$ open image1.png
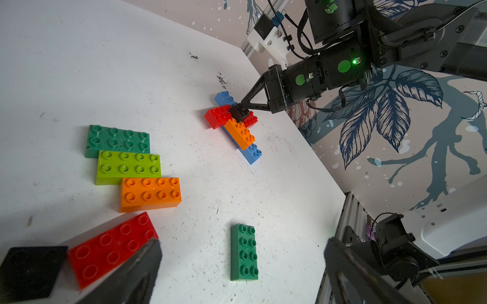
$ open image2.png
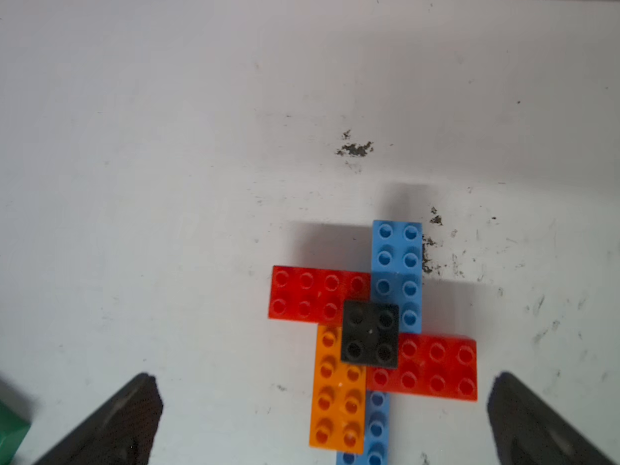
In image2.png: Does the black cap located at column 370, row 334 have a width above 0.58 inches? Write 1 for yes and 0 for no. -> 1
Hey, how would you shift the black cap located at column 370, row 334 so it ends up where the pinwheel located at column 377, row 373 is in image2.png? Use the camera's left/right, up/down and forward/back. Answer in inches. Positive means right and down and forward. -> [0.2, 1.0, 0.4]
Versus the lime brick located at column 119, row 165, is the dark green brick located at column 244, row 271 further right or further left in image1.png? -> right
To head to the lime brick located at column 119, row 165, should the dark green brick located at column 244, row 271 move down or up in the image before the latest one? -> up
